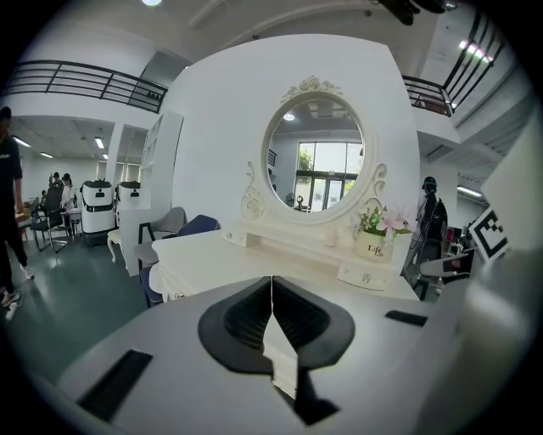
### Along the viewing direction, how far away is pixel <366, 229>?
approx. 335 mm

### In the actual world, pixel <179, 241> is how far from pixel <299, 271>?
approx. 526 mm

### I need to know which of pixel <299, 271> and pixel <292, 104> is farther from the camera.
pixel <292, 104>

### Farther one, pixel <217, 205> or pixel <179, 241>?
pixel <217, 205>

